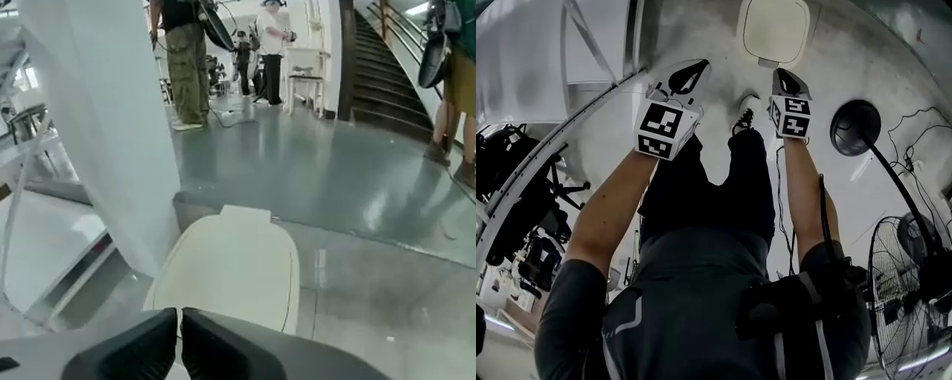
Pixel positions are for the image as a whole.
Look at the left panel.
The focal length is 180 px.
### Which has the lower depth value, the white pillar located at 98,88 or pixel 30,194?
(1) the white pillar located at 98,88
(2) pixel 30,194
(1) the white pillar located at 98,88

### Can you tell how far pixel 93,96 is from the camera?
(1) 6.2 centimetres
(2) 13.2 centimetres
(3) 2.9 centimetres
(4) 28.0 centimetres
(4) 28.0 centimetres

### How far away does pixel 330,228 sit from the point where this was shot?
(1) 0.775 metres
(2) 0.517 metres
(2) 0.517 metres

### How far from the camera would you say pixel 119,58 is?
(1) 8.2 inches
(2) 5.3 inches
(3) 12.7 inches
(3) 12.7 inches

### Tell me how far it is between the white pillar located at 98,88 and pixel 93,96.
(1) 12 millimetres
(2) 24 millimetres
(2) 24 millimetres

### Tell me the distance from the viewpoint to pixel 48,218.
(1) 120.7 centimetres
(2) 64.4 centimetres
(2) 64.4 centimetres

